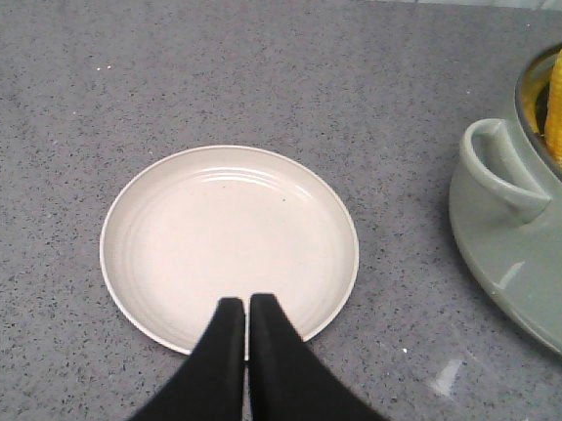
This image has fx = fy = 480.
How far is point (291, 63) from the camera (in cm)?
56.8
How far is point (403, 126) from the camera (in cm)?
50.8
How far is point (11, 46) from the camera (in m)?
0.554
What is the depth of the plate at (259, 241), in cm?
36.3
